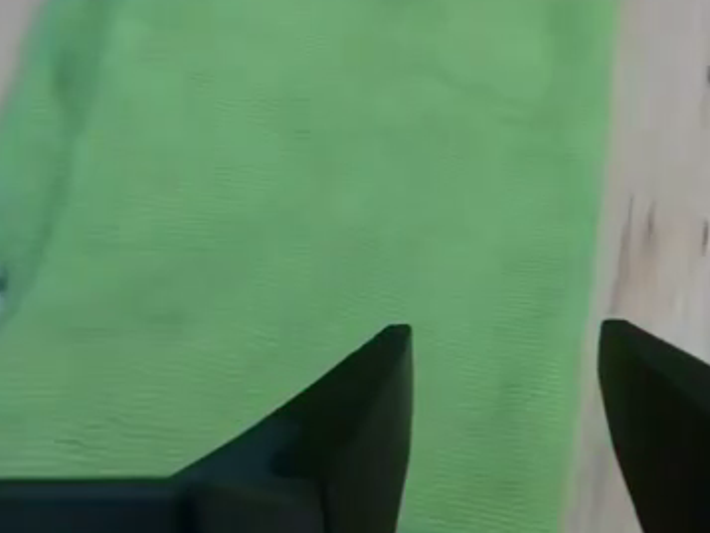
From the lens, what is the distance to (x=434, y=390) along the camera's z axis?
0.21m

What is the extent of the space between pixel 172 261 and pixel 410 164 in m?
0.09

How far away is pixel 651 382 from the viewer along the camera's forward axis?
0.08 metres

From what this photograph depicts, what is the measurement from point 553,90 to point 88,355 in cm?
18.9

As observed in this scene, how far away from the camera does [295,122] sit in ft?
0.73

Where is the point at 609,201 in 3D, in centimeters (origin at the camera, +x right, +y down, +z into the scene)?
(10.1, -2.5, 24.3)

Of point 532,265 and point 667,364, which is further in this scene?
point 532,265

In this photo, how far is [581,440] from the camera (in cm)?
22.1

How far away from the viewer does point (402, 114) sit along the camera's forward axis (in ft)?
0.76

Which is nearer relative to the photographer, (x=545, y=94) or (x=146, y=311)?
(x=146, y=311)

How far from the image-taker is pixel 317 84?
0.23 meters

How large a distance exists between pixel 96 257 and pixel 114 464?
0.197 ft

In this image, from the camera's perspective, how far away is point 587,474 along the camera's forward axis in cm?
21.9

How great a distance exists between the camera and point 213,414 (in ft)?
0.66

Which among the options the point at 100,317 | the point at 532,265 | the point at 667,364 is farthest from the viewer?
the point at 532,265

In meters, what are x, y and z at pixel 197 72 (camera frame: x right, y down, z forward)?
(-0.052, -0.065, 0.221)

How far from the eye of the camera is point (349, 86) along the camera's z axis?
23.1 centimetres

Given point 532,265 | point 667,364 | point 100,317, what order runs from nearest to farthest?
point 667,364 → point 100,317 → point 532,265

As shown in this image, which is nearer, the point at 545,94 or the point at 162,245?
the point at 162,245

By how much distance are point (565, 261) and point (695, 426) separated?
0.561ft

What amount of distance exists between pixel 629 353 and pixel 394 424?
0.03 metres

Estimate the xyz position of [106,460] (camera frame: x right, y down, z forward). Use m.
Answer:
(-0.068, 0.054, 0.193)

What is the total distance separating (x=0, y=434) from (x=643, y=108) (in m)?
0.25
